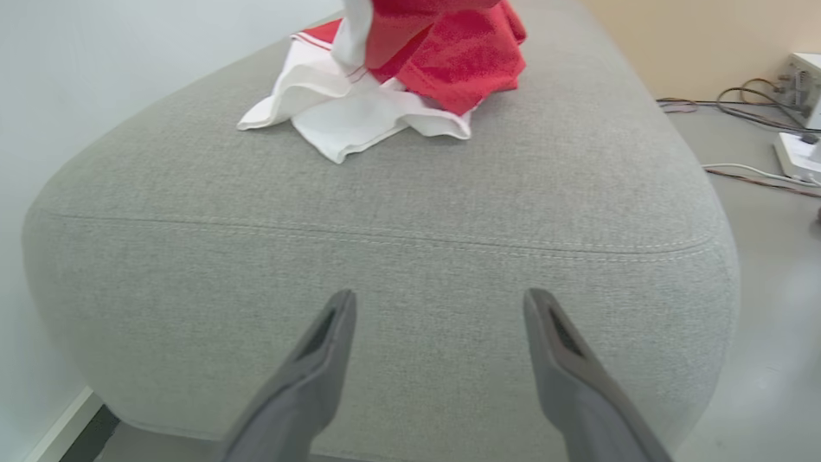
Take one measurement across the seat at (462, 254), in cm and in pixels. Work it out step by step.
True span: about 50.7 cm
Edge pixels: (52, 338), (720, 202)
Apparent span = sqrt((720 - 52)^2 + (338 - 202)^2) = 682 px
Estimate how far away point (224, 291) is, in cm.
27.4
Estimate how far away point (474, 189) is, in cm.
27.2
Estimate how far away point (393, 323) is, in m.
0.27
